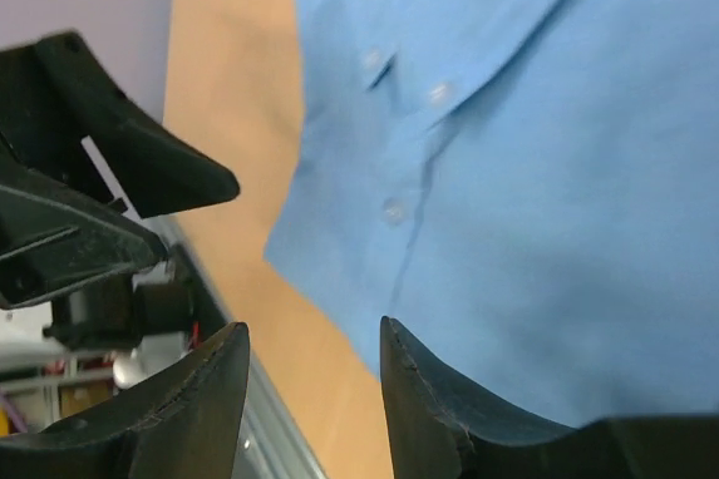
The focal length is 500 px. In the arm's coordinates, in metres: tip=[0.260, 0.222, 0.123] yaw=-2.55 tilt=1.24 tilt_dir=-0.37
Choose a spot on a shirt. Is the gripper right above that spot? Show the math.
Shirt: pixel (511, 183)
Spot straight below the gripper: (474, 317)
Error right in the image ≈ 0.023 m
Error up in the image ≈ 0.046 m
Image right, in the arm's axes = (cos(yaw), sin(yaw)) = (cos(-2.55), sin(-2.55)) = (-0.830, -0.558)
Image up, in the arm's axes = (-sin(yaw), cos(yaw)) = (0.558, -0.830)
Move = error right × image right + error up × image up = 0.023 × (-0.830, -0.558) + 0.046 × (0.558, -0.830) = (0.007, -0.051) m
New position = tip + move = (0.260, 0.222) + (0.007, -0.051) = (0.267, 0.171) m
Distance to move = √(0.007² + (-0.051)²) = 0.051 m
Lined up (within 0.02 m)? 0.051 ≥ 0.02, so no
